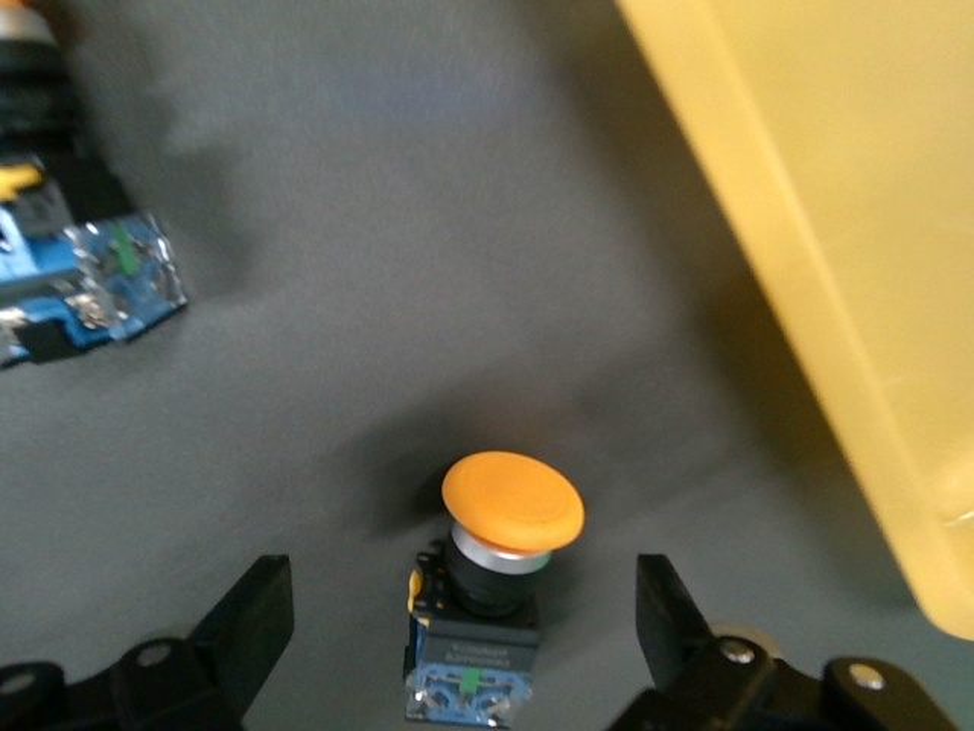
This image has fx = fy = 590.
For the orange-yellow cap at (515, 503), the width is 3.8 cm.
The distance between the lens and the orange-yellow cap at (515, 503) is 15.6 cm.
